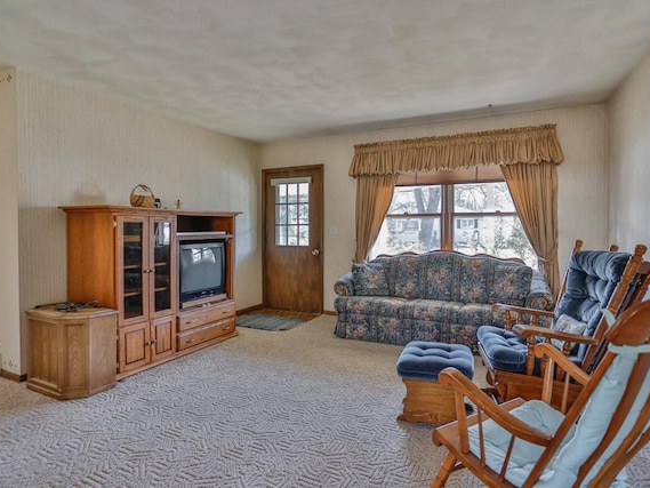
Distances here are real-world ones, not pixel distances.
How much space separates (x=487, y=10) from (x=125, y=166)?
11.6 ft

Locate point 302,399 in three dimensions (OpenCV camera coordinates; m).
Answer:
(-0.17, 1.17, 2.87)

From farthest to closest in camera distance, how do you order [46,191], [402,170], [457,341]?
1. [402,170]
2. [457,341]
3. [46,191]

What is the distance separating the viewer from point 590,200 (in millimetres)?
4101

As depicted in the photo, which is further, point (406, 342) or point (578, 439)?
point (406, 342)

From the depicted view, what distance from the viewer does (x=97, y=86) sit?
3.49m

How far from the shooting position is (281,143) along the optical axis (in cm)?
578

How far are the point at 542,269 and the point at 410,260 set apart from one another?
1457 millimetres

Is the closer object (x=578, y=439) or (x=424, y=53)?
(x=578, y=439)

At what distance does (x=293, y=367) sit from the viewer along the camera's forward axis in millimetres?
3534

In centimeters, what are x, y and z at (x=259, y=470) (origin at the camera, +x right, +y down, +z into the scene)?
(-35, 121, 204)

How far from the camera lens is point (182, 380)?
3277 millimetres

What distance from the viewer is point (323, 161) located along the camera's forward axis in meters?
5.48

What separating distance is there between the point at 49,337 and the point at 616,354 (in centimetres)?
358

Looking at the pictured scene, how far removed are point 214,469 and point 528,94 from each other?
407cm

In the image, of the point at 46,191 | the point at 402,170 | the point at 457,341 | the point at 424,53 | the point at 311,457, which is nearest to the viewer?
the point at 311,457

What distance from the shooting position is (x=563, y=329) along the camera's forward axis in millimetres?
2573

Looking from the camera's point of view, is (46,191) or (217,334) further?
(217,334)

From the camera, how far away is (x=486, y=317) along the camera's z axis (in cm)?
383

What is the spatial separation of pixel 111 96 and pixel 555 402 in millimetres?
4504

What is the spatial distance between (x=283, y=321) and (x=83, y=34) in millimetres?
3746

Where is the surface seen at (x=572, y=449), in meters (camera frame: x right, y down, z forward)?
(0.72, 0.60, 1.10)

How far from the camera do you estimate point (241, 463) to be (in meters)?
2.10
